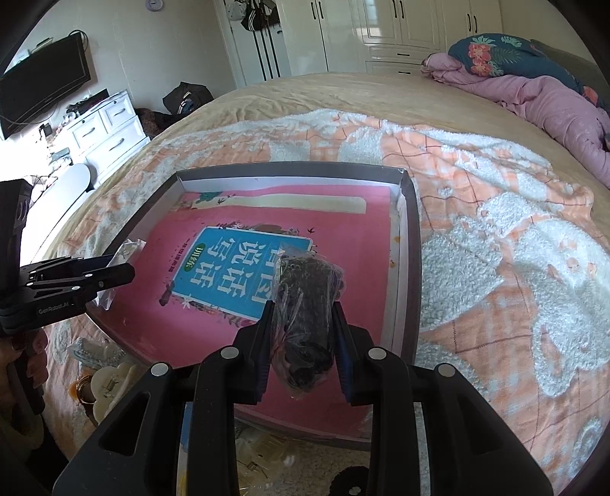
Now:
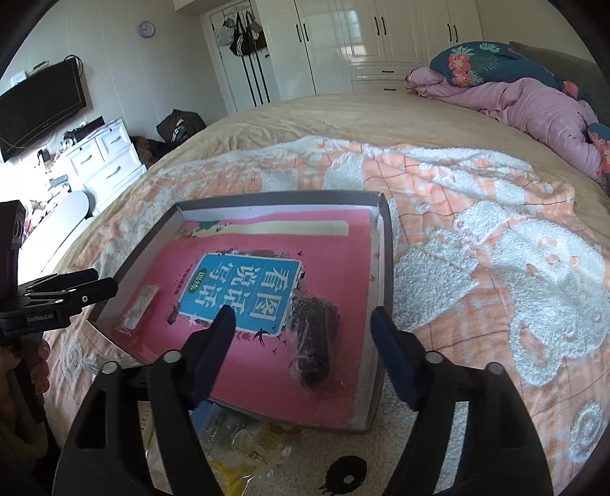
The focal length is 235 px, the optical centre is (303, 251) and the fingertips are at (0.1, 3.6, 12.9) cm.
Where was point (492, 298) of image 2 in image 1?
[516, 298]
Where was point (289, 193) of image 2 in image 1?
[300, 164]
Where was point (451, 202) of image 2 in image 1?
[476, 189]
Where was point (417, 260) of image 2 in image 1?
[442, 248]
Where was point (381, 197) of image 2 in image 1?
[404, 175]
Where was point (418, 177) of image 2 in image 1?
[441, 159]
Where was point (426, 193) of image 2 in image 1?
[448, 177]
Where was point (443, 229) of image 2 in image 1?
[467, 217]
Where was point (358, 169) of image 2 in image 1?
[377, 145]
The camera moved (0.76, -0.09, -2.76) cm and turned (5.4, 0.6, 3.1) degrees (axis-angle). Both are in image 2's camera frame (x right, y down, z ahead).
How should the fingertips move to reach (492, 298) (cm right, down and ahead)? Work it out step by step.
Same point in image 1: (516, 298)
Lens distortion: too large to triangulate
Estimated depth ≈ 15.3 cm
Right of the camera ≈ 16.6 cm
Down from the camera ≈ 4.1 cm
Offset = (right, down, depth) − fingertips = (16.6, 4.1, 15.3) − (0.1, 3.6, 12.9) = (16.5, 0.5, 2.4) cm
Between the fingers? no
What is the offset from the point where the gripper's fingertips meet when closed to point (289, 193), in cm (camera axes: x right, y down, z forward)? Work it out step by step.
Same point in image 1: (300, 164)
Lens distortion: small
With the camera's turn undone = (300, 164) rotated by (-5.4, -0.6, -3.1) degrees = (294, 189)
Shift in x = 294 − 289 = 5 px, too small to triangulate
Estimated depth ≈ 27.4 cm
Right of the camera ≈ -1.7 cm
Down from the camera ≈ -6.9 cm
Offset = (right, down, depth) − fingertips = (-1.7, -6.9, 27.4) − (0.1, 3.6, 12.9) = (-1.8, -10.5, 14.5) cm
Between the fingers? no
